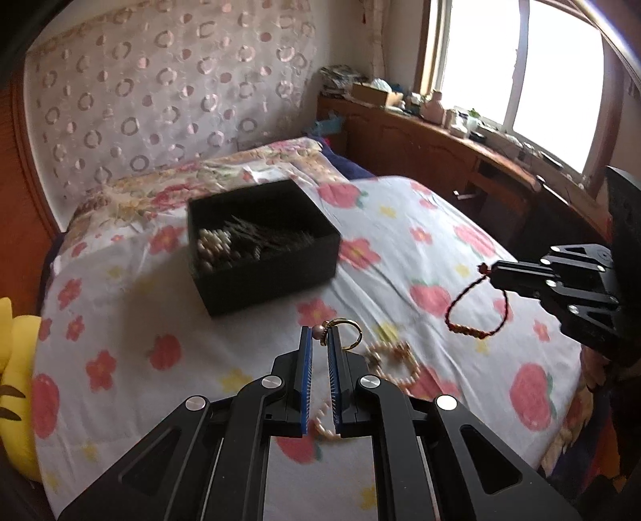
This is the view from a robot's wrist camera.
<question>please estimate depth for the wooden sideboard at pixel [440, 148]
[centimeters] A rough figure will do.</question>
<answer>I'd say 117 cm.</answer>
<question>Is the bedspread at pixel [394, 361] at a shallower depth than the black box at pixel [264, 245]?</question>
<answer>Yes.</answer>
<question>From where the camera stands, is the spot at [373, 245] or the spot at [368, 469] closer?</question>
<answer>Closer: the spot at [368, 469]</answer>
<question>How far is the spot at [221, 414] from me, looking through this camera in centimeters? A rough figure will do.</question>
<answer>Around 7 cm.</answer>
